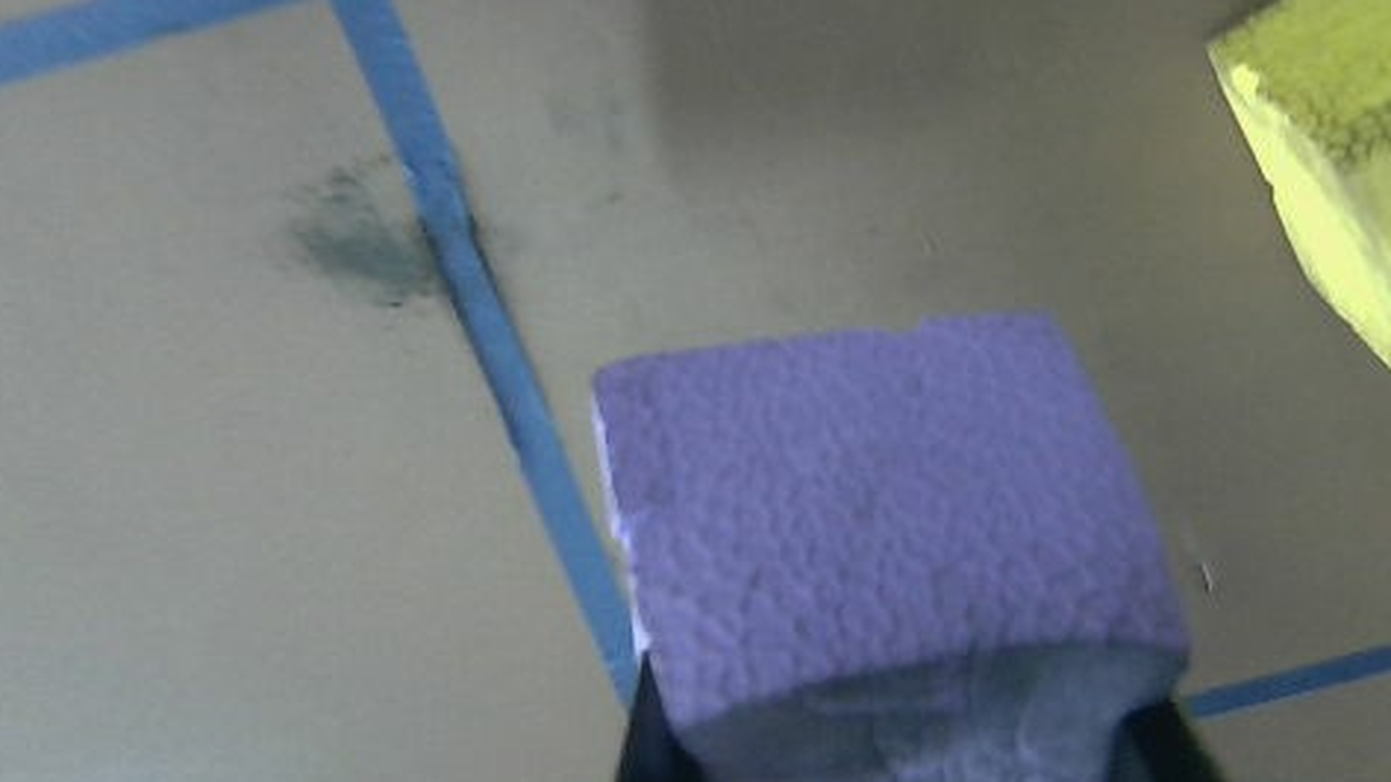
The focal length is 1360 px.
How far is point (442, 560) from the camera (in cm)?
29.9
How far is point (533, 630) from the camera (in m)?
0.31
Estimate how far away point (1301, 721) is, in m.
0.36
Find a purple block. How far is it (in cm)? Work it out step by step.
Location: (848, 504)
Edge pixels: (624, 548), (1130, 473)
Apparent size = sqrt((1130 - 624)^2 + (548 - 473)^2) = 512 px
Actual size: about 5.5 cm
Distance from the camera = focal length * actual size / apparent size = 1360 * 5.5 / 512 = 14.6 cm
